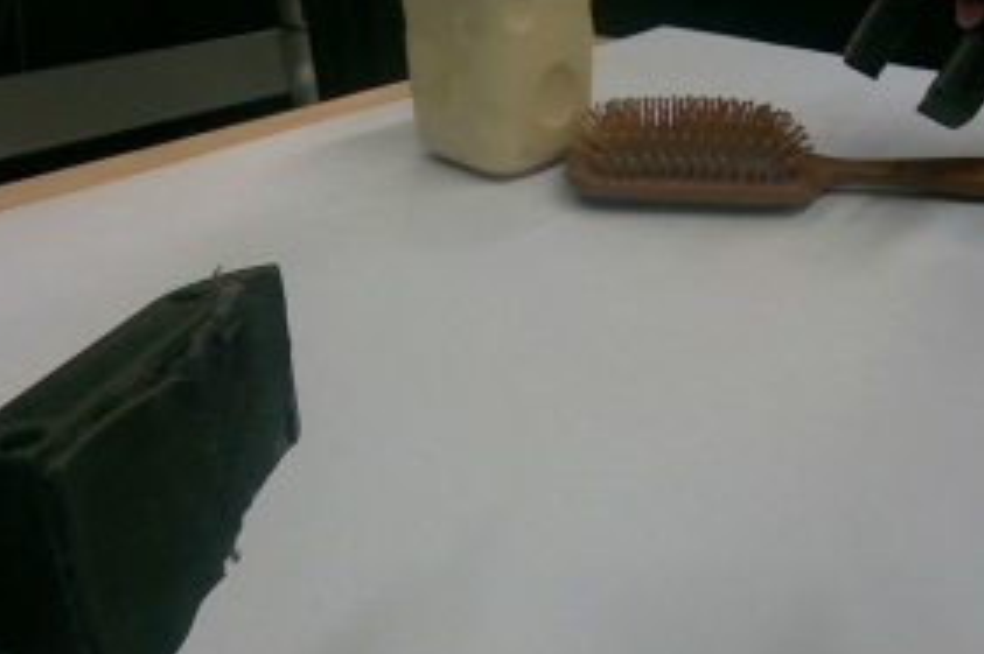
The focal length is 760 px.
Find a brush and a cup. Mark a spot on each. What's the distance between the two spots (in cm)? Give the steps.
Brush: at (765, 162), depth ≈ 36.2 cm
Cup: at (492, 57), depth ≈ 37.5 cm
Difference in the image plane ≈ 14.3 cm
Depth difference = 37.5 − 36.2 = 1.3 cm
Straight-line distance = √(difference in the image plane² + depth difference²) = √(14.3² + 1.3²) = 14.4 cm
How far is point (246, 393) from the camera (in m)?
0.082
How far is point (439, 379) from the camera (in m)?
0.257
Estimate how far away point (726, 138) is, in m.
0.374
